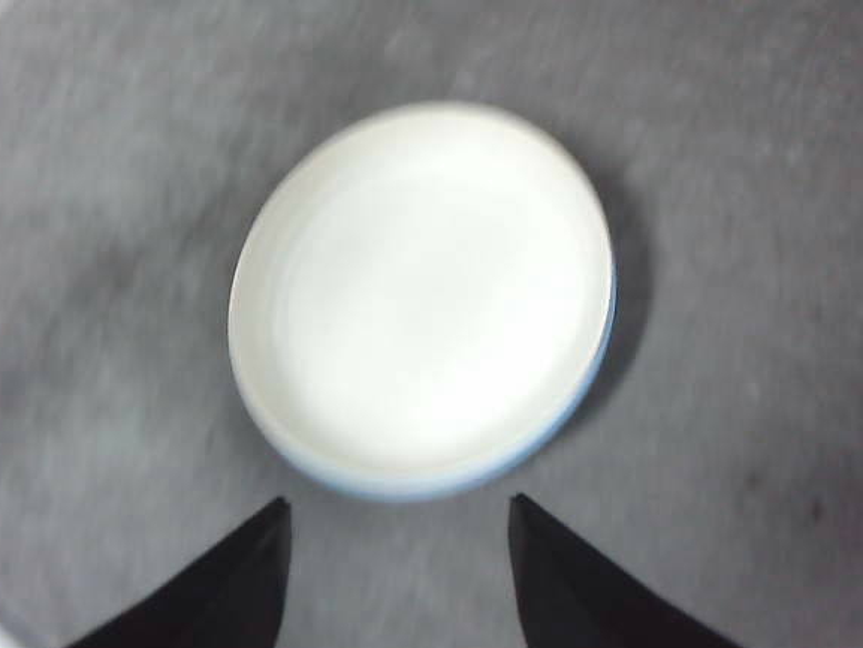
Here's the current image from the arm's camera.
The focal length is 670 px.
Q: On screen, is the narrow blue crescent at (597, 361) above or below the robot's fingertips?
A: Above
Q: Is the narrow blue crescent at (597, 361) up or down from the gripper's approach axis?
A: Down
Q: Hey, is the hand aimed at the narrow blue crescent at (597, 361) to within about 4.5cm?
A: No
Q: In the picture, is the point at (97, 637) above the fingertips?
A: No
